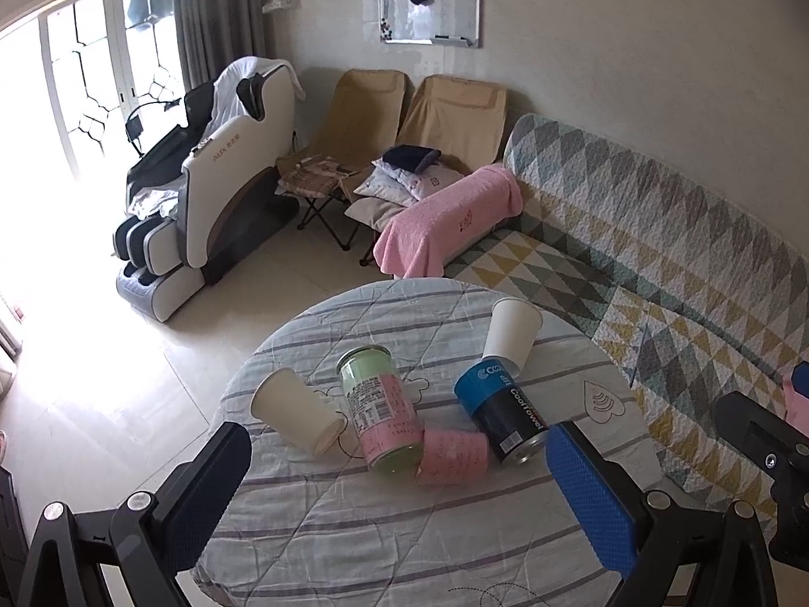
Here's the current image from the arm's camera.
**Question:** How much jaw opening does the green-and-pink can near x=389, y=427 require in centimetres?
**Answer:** My estimate is 6.1 cm.

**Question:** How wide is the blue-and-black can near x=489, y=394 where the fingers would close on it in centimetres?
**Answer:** Somewhere near 5.9 cm.

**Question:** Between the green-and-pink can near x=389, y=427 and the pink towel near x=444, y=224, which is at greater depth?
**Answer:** The pink towel is the farther one.

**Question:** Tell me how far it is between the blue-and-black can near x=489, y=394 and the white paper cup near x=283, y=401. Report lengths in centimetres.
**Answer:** Looks like 21.5 cm.

